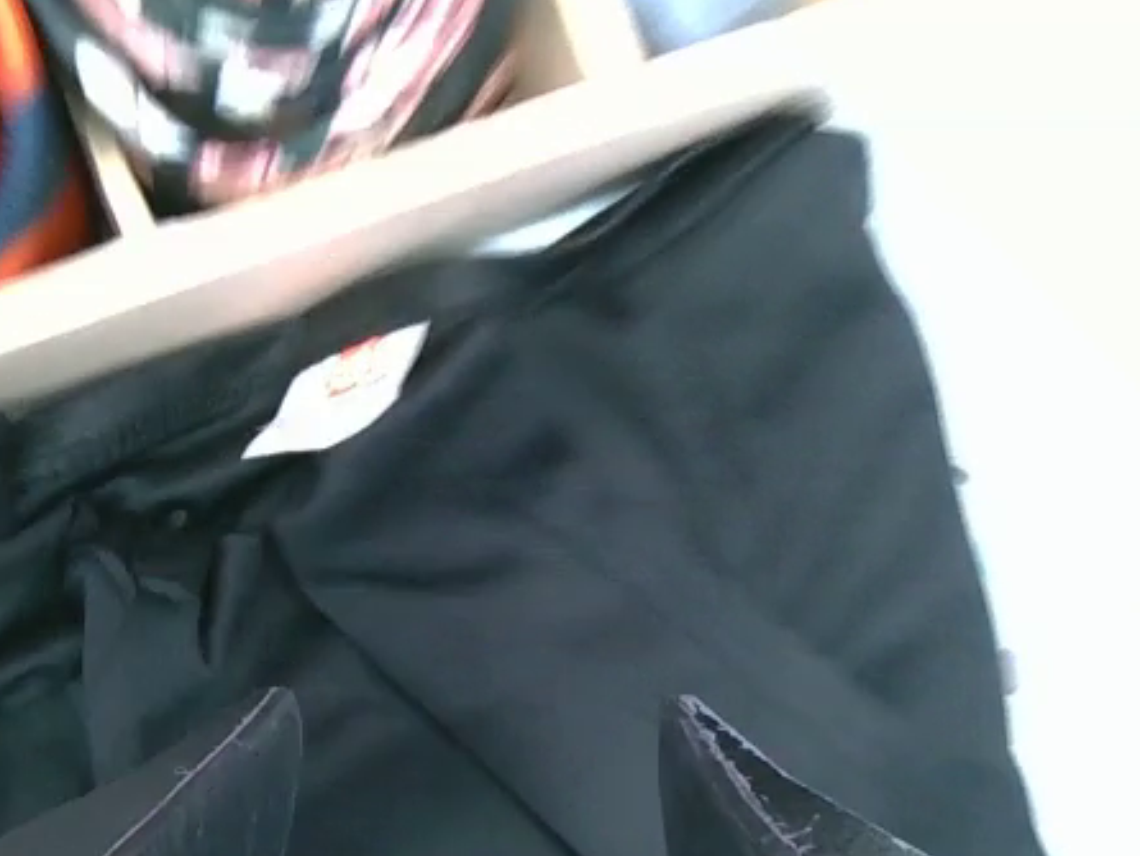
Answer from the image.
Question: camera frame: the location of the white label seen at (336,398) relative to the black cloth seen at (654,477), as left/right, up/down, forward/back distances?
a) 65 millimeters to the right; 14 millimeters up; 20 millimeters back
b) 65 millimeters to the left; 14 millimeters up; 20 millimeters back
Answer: b

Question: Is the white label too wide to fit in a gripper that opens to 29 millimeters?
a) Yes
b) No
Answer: b

